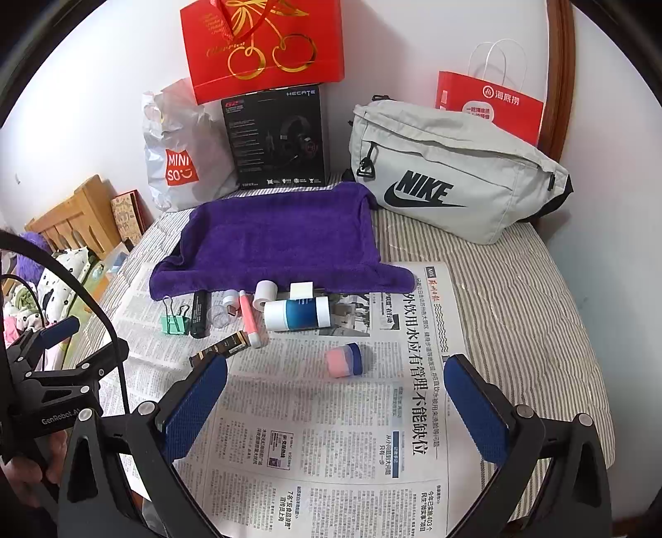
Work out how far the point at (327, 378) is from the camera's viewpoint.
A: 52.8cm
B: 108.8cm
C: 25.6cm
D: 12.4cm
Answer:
C: 25.6cm
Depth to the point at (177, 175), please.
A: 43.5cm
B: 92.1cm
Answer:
A: 43.5cm
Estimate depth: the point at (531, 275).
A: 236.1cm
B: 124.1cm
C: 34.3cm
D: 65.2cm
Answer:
C: 34.3cm
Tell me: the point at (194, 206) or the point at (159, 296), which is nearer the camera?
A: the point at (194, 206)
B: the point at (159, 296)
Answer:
B: the point at (159, 296)
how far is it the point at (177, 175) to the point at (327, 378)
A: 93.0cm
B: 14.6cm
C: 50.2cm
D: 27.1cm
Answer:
C: 50.2cm
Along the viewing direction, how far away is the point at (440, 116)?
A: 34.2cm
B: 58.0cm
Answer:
A: 34.2cm
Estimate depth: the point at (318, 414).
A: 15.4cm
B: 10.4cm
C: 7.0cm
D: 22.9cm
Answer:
D: 22.9cm
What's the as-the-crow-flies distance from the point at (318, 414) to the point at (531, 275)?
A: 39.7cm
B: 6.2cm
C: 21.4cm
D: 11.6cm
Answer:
A: 39.7cm
